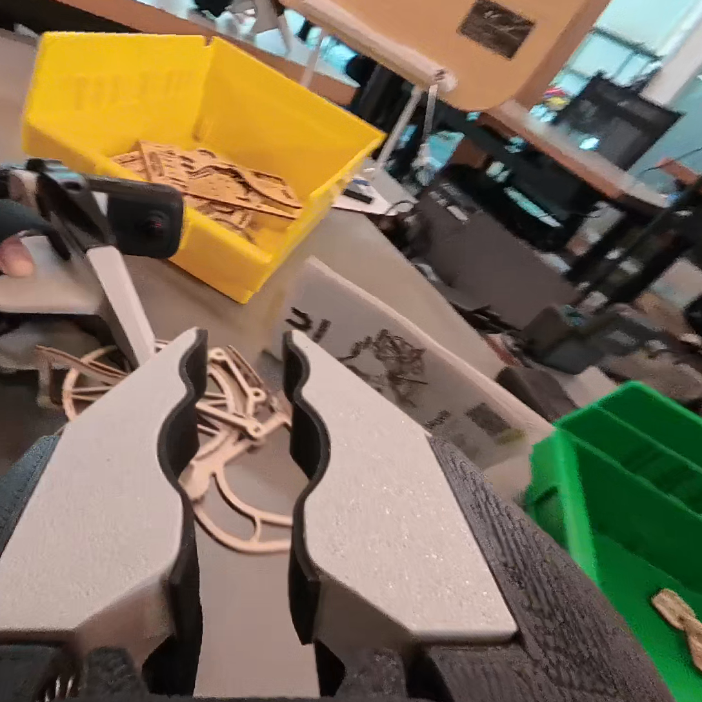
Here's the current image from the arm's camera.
Input: depth of the white box @ (397, 366)
Report lengths in centimeters.
Output: 32.4 centimetres
Input: Could you estimate how far the green bin @ (700, 532) is from the camera? Report lengths in centimeters.
Output: 39.2 centimetres
Input: Am I right that point (2, 217) is closer to the camera than the yellow bin @ (297, 137), or not?
Output: Yes
Input: Estimate how far from the lens point (153, 375) is. Report lengths in centimeters.
Output: 10.5 centimetres
Input: Which object, the model @ (231, 438) or point (364, 546), has more distance to the camera?
Output: The model @ (231, 438)
Input: Of the two, point (11, 576) and point (469, 13), which is closest to the camera?
Output: Point (11, 576)
Input: point (40, 84) further from lens than point (530, 560)
Output: Yes
